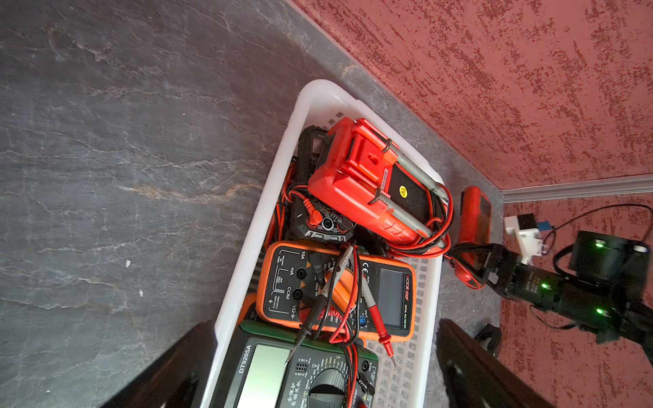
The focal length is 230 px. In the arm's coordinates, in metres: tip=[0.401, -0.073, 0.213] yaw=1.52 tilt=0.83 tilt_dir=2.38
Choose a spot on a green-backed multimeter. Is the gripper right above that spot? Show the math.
Green-backed multimeter: at (257, 381)
Where the gripper would land: (221, 270)
Offset right in the picture ≈ 0.017 m
Offset up in the picture ≈ -0.078 m
Picture right, in the arm's axes = (cos(yaw), sin(yaw)) = (cos(1.52), sin(1.52)) = (0.051, 0.999)
Picture up, in the arm's axes = (-sin(yaw), cos(yaw)) = (-0.999, 0.051)
Move = offset right * picture right + offset up * picture up = 0.017 * (0.051, 0.999) + (-0.078) * (-0.999, 0.051) = (0.079, 0.013) m
Target = tip + move = (0.401, -0.073) + (0.079, 0.013) = (0.480, -0.060) m
Distance to move = sqrt(0.079^2 + 0.013^2) = 0.080 m
Lined up (within 0.02 m)? 0.080 >= 0.02, so no
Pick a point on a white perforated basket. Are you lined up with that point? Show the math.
White perforated basket: at (325, 102)
Where the gripper would land: (221, 270)
Offset right in the picture ≈ 0.072 m
Offset up in the picture ≈ 0.164 m
Picture right, in the arm's axes = (cos(yaw), sin(yaw)) = (cos(1.52), sin(1.52)) = (0.051, 0.999)
Picture up, in the arm's axes = (-sin(yaw), cos(yaw)) = (-0.999, 0.051)
Move = offset right * picture right + offset up * picture up = 0.072 * (0.051, 0.999) + 0.164 * (-0.999, 0.051) = (-0.160, 0.080) m
Target = tip + move = (0.401, -0.073) + (-0.160, 0.080) = (0.241, 0.007) m
Distance to move = sqrt((-0.160)^2 + 0.080^2) = 0.179 m
Lined up (within 0.02 m)? 0.179 >= 0.02, so no
